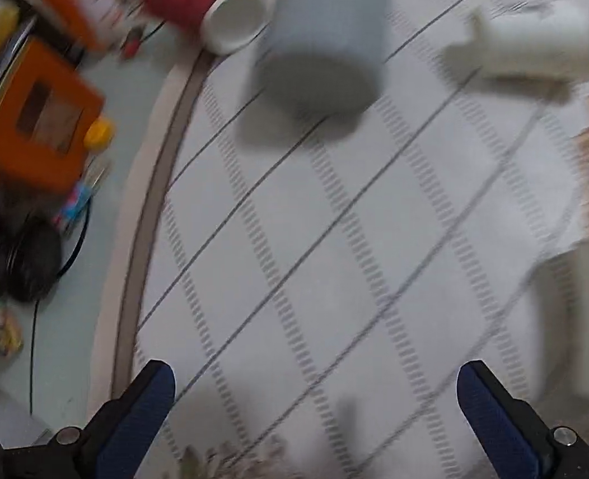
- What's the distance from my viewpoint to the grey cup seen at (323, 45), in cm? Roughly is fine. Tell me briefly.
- Looks like 16 centimeters.
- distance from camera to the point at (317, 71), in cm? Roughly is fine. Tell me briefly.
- The point at (317, 71) sits about 18 centimeters away.
